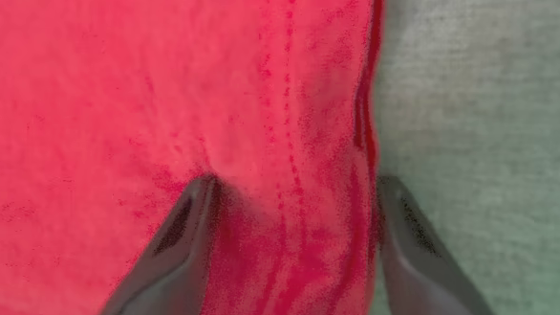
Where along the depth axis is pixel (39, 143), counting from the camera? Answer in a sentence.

The estimated depth of pixel (39, 143) from the camera is 12.3 centimetres.

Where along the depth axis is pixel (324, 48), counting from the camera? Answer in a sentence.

The estimated depth of pixel (324, 48) from the camera is 8.6 centimetres.

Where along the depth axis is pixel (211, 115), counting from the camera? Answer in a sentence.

The estimated depth of pixel (211, 115) from the camera is 9.8 centimetres.

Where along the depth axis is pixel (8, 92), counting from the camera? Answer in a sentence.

The estimated depth of pixel (8, 92) from the camera is 12.3 centimetres.

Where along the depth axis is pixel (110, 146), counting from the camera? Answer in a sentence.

The estimated depth of pixel (110, 146) from the camera is 11.5 centimetres.

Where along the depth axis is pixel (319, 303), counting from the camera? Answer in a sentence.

The estimated depth of pixel (319, 303) from the camera is 10.0 centimetres.

